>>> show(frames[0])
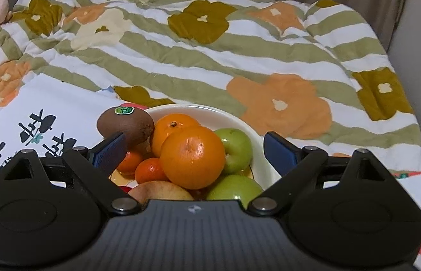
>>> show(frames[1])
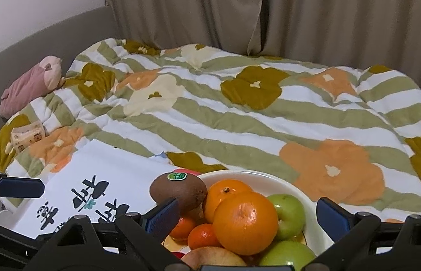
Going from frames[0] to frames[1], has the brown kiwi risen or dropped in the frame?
dropped
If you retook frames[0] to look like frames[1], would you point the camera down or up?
up
